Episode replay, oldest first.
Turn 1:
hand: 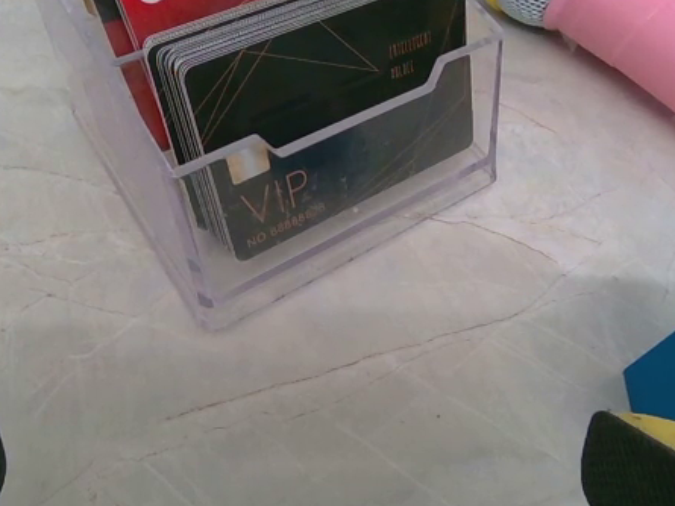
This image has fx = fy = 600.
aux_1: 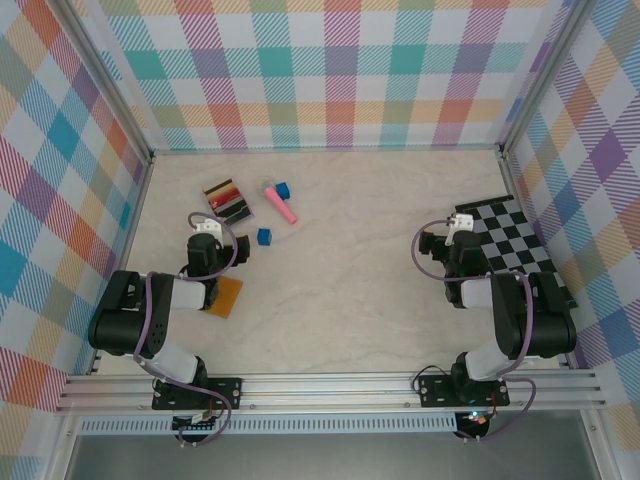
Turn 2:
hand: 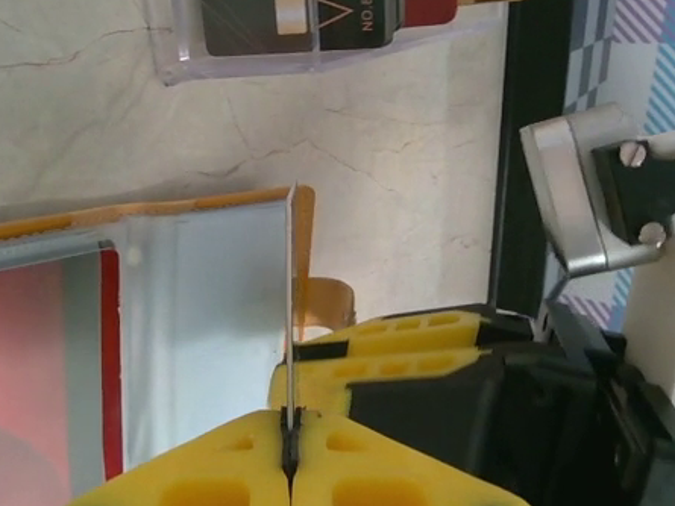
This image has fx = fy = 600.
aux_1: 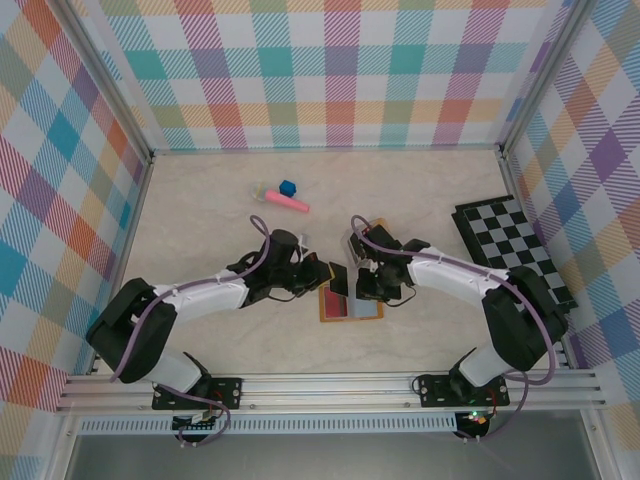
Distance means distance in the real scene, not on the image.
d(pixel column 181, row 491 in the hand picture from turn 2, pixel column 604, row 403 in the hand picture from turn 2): 11.0 cm.
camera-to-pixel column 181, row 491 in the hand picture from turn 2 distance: 6.9 cm.
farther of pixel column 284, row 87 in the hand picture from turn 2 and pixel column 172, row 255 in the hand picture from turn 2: Pixel column 284, row 87 in the hand picture from turn 2.
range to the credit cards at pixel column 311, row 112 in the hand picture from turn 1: 14.7 cm.
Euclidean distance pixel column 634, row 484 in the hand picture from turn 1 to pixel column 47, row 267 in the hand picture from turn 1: 14.5 cm.
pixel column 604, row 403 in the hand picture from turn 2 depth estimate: 14.5 cm.
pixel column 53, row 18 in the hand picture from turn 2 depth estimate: 13.9 cm.
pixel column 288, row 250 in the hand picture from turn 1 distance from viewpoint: 17.3 cm.
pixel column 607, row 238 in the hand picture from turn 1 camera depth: 18.9 cm.
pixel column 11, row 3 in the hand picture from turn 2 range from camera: 12.9 cm.
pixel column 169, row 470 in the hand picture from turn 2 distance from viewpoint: 7.0 cm.
